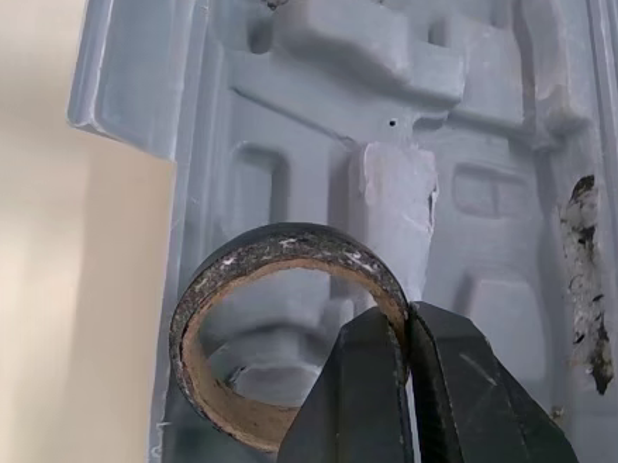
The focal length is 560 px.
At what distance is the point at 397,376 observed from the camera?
0.07m

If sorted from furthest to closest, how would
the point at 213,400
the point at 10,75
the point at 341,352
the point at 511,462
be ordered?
the point at 10,75, the point at 213,400, the point at 341,352, the point at 511,462

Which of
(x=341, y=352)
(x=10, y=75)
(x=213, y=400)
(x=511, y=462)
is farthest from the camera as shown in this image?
(x=10, y=75)

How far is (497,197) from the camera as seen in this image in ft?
0.49

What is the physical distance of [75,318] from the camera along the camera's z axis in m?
0.11

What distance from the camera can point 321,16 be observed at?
14.0 cm

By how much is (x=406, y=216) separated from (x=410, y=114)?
3.1cm

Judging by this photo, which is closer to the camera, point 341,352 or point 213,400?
point 341,352

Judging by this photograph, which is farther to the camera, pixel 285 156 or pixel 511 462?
pixel 285 156

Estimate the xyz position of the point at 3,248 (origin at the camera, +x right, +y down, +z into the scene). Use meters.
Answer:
(-0.060, 0.004, 0.115)

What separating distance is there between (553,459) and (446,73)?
0.11 m

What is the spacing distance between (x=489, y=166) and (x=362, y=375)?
9.9cm

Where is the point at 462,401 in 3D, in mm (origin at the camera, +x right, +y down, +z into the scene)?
(19, 21, 66)

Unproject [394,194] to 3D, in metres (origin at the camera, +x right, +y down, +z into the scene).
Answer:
(0.020, -0.008, 0.132)

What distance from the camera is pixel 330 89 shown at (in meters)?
0.14

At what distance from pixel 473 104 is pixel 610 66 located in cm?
4.6

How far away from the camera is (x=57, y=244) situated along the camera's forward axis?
117 millimetres

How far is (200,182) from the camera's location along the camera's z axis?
11.5 centimetres

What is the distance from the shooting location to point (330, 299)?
123 millimetres

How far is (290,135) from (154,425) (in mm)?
70

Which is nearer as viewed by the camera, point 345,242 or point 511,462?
point 511,462

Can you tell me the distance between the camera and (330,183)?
13.3 cm

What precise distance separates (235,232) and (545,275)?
3.28 inches
